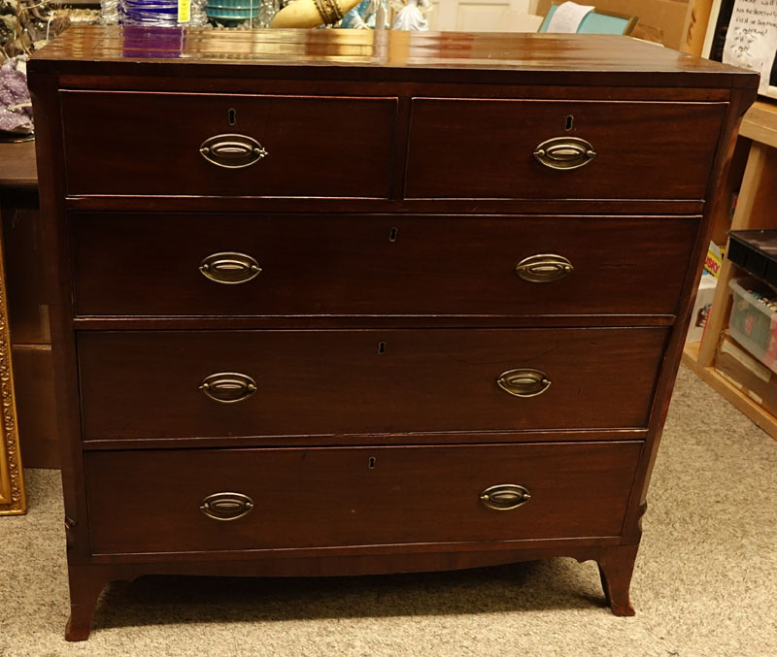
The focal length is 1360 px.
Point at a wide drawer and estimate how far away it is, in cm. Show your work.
Pixel: (376, 266)
Opposite edges: (75, 266), (687, 261)
Size in the image = √((687 − 75)² + (266 − 261)²) = 612 px
True size ≈ 97.1 cm
Depth = focal length × true size / size in the image = 1360 × 97.1 / 612 = 215.8 cm
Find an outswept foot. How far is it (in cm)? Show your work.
Pixel: (83, 600)
Opposite edges: (76, 640), (89, 567)
Size in the image = √((89 − 76)² + (640 − 567)²) = 74 px
True size ≈ 13.0 cm
Depth = focal length × true size / size in the image = 1360 × 13.0 / 74 = 238.9 cm
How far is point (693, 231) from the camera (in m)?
2.212
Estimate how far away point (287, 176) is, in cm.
208.1
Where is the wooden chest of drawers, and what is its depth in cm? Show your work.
Pixel: (369, 294)
Opposite edges: (58, 347), (704, 236)
Size in the image = √((704 − 58)² + (347 − 236)²) = 655 px
True size ≈ 105.3 cm
Depth = focal length × true size / size in the image = 1360 × 105.3 / 655 = 218.6 cm
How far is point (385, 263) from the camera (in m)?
2.164
